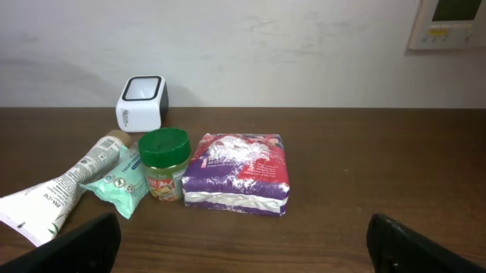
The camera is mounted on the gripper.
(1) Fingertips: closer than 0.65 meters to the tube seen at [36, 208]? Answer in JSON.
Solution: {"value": true}
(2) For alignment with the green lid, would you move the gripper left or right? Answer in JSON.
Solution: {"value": "left"}
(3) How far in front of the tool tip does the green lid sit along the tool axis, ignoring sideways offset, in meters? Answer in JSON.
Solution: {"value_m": 0.204}
